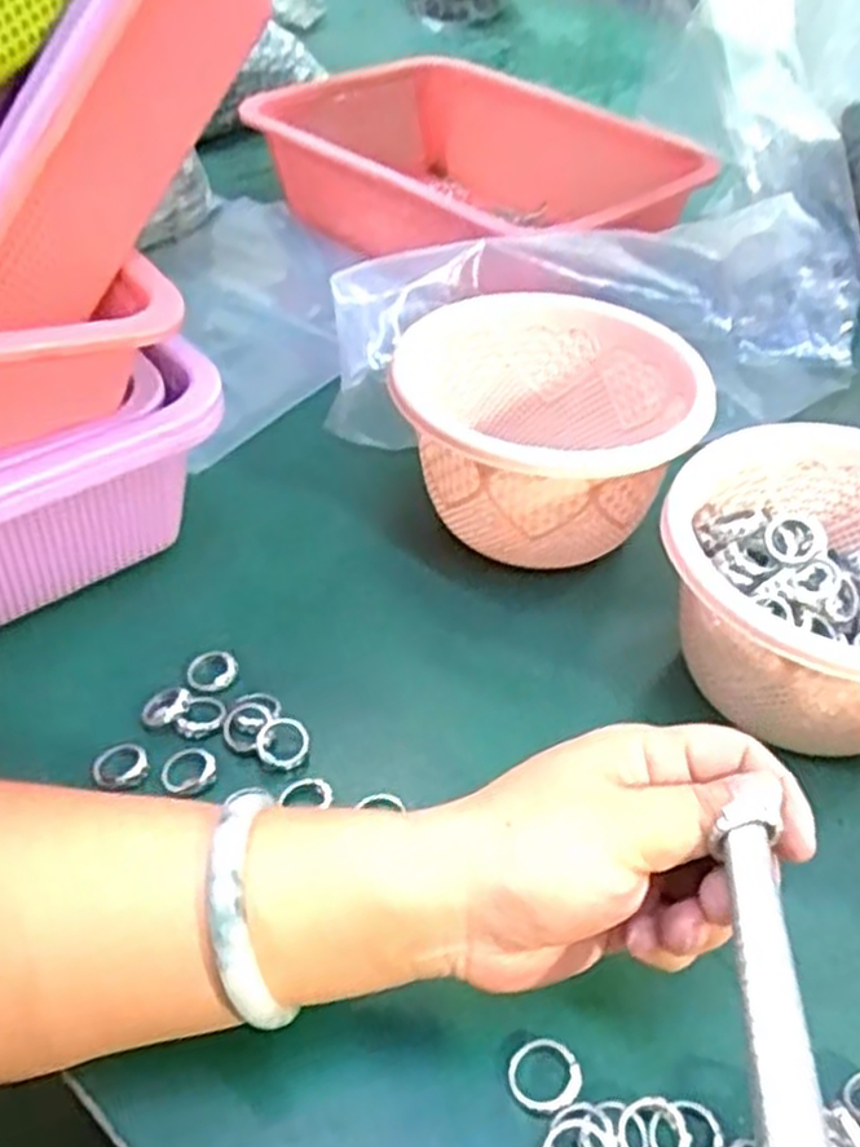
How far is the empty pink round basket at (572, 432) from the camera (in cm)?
47.9
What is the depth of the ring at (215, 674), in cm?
41.6
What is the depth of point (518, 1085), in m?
0.30
